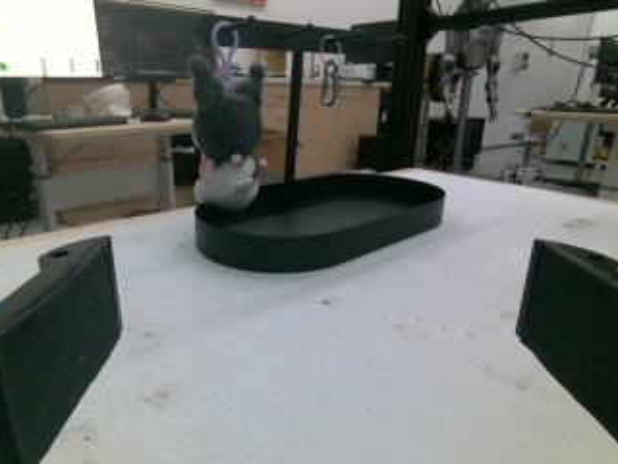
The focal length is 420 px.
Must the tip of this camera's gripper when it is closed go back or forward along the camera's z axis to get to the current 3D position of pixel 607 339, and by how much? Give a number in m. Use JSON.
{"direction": "back", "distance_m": 0.039}

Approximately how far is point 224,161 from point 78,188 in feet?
5.456

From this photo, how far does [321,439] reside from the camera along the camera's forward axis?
0.173m

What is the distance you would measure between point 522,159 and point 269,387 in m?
4.537

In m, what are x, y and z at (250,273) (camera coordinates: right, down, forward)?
(-0.046, 0.032, 0.322)

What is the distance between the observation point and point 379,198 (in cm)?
54.5

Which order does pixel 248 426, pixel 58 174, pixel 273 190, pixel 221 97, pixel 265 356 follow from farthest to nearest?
1. pixel 58 174
2. pixel 273 190
3. pixel 221 97
4. pixel 265 356
5. pixel 248 426

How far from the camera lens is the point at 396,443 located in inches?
6.86

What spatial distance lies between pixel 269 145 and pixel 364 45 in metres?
1.906

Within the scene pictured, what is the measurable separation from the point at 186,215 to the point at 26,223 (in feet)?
8.244

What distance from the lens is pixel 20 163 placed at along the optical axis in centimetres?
231.2

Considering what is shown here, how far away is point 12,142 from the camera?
88.73 inches

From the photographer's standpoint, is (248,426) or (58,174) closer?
(248,426)

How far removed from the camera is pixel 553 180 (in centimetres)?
358.2

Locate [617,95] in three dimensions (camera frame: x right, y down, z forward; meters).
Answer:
(1.371, -0.609, 1.974)

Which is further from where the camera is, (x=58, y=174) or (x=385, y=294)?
(x=58, y=174)

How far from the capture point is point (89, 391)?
19.0cm

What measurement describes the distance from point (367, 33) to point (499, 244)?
0.261 m

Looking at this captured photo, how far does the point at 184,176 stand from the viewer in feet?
8.558

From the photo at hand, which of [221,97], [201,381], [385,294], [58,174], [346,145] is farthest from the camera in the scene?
[346,145]

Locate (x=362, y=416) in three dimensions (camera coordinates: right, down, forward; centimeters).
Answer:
(2.3, 8.1, 18.7)

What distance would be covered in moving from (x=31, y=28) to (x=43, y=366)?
5.809 ft

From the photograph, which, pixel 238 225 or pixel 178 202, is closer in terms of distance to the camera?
pixel 238 225

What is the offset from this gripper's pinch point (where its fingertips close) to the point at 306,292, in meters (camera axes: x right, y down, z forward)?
(-0.003, 0.035, 0.182)

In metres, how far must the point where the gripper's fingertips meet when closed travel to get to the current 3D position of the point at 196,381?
0.123

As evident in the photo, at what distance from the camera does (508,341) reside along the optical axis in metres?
0.251

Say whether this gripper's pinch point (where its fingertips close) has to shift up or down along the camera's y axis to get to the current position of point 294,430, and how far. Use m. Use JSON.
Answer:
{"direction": "down", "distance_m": 0.076}
